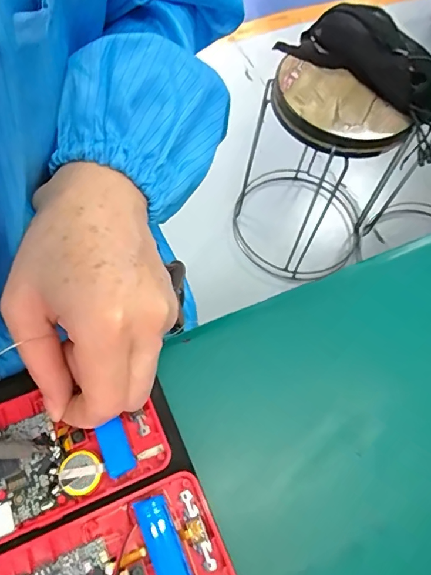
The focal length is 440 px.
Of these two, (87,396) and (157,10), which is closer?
(87,396)

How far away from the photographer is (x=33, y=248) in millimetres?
197

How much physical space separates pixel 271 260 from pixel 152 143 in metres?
0.978

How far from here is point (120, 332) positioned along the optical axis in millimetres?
176

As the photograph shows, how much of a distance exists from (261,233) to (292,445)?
2.392ft

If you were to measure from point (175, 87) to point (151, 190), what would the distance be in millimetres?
55

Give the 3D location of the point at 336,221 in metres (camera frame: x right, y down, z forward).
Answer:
(0.352, -0.195, 1.305)

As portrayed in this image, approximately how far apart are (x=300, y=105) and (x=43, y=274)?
2.471 feet

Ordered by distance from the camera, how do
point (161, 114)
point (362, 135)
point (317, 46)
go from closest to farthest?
point (161, 114)
point (362, 135)
point (317, 46)

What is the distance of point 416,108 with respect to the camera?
2.598ft

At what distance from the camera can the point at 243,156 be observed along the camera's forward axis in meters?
1.112

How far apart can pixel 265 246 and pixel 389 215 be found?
368 millimetres

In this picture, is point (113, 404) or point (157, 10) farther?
point (157, 10)

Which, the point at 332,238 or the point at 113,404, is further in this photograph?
the point at 332,238

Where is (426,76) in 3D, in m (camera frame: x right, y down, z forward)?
(0.355, -0.357, 0.760)

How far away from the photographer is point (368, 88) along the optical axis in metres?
0.863

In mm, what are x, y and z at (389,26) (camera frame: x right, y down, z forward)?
(316, -478, 823)

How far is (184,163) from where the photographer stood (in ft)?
0.846

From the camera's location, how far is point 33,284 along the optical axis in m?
0.193

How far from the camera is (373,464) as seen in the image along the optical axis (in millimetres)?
685

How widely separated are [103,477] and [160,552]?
0.043m

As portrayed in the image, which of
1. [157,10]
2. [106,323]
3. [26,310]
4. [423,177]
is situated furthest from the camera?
[423,177]

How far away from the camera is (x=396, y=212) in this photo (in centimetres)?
129.2
